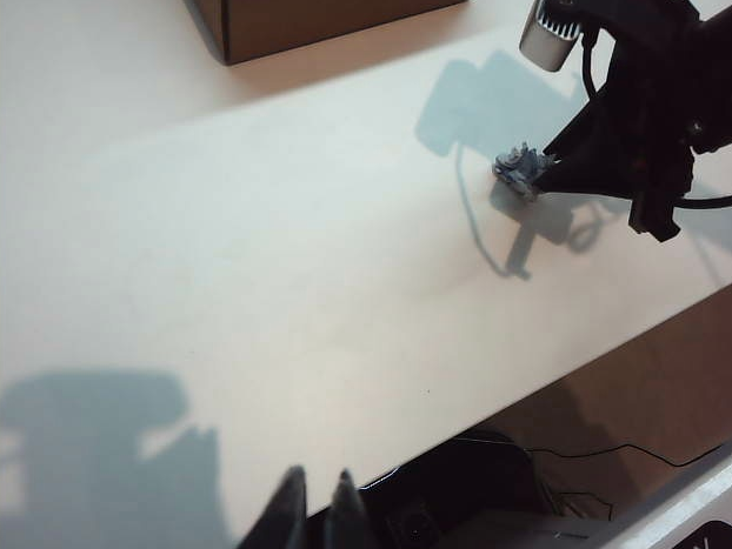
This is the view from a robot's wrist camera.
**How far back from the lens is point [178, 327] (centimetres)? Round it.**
Roughly 31 centimetres.

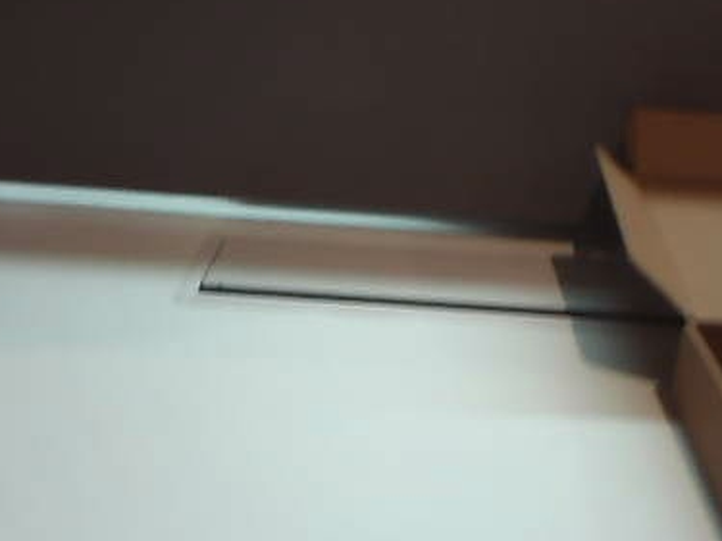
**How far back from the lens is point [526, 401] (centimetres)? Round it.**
Roughly 56 centimetres.

